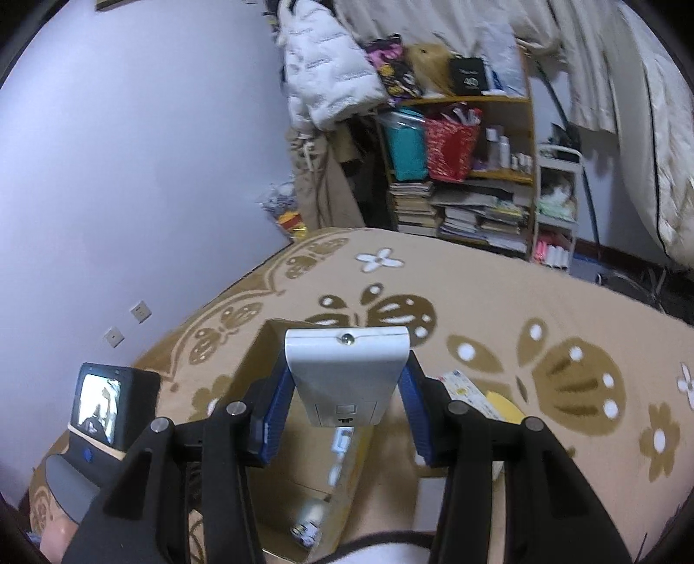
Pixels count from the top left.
the spot at pixel [535, 193]-the spot at pixel [294, 184] closer to camera ... spot at pixel [535, 193]
d(the spot at pixel [217, 420], the spot at pixel [159, 146]) (centimetres) ... 130.8
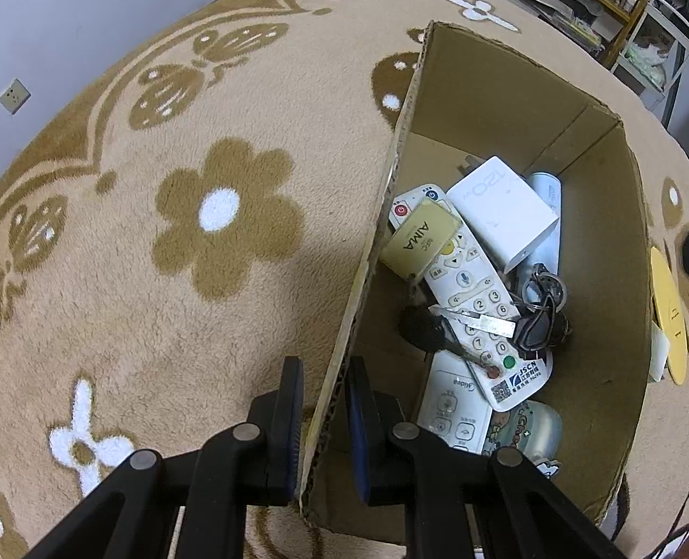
the spot at pixel [532, 142]-the spot at pixel [418, 478] closer to camera ... spot at pixel [418, 478]
d(the spot at pixel [591, 359], the spot at pixel [326, 198]) (centimetres) ... 19.5
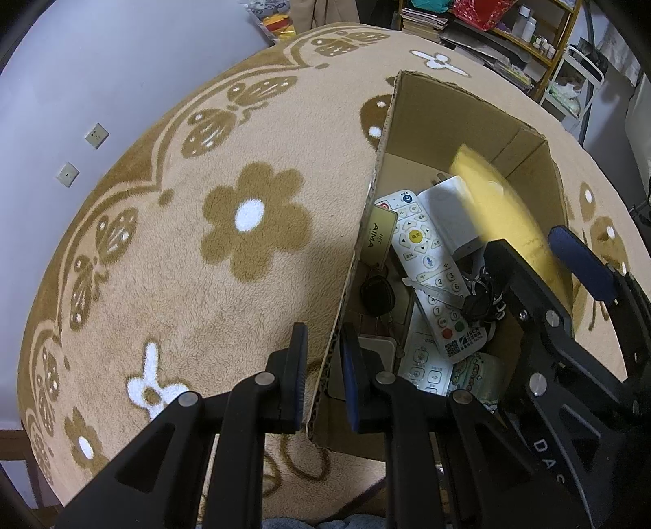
the spot at pixel [462, 323]-the spot at pixel [160, 296] closer to camera ... spot at pixel [462, 323]
d(the spot at pixel [160, 296], the spot at pixel [171, 370]) (centimetres) ... 7.3
